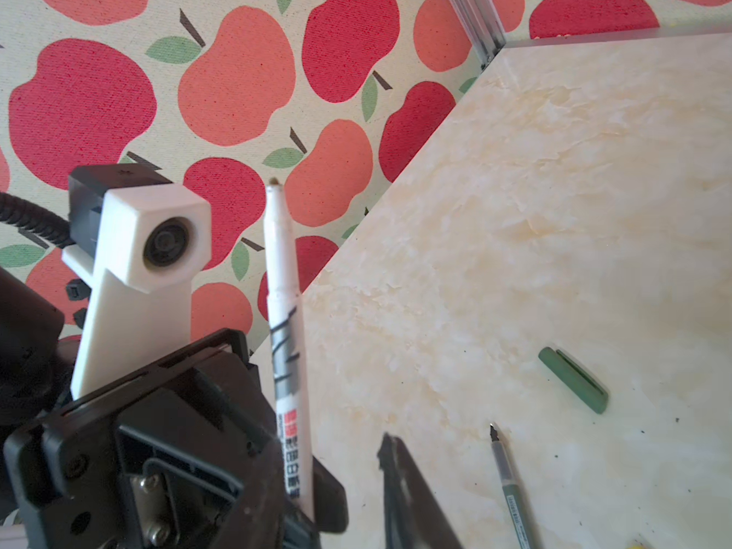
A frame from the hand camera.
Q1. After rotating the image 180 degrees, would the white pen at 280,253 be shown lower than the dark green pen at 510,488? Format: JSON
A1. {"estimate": "yes"}

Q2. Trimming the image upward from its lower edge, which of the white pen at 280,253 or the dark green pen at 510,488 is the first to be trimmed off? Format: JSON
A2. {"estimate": "the dark green pen"}

